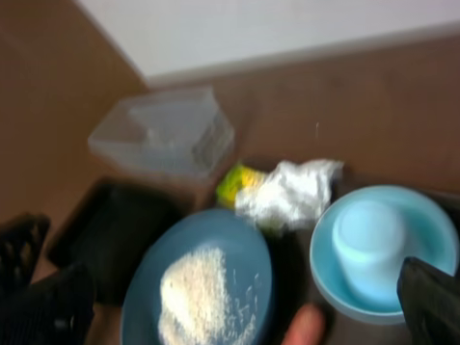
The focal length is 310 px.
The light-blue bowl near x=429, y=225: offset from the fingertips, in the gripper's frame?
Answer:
The fingertips will meet the light-blue bowl near x=429, y=225 after a gripper-frame move of 16.2 centimetres to the right, 8.1 centimetres down and 15.2 centimetres forward.
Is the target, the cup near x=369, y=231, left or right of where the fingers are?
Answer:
With the gripper as reference, the cup near x=369, y=231 sits to the right.
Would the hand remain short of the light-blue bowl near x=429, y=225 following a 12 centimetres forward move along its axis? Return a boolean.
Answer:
True
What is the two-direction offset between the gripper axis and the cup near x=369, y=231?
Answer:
The in-plane displacement from the gripper axis to the cup near x=369, y=231 amounts to 9.9 centimetres to the right and 7.0 centimetres down.
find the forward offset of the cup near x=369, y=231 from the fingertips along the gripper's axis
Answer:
Moving straight along its axis, the tool tip reaches the level of the cup near x=369, y=231 after 12.7 centimetres.
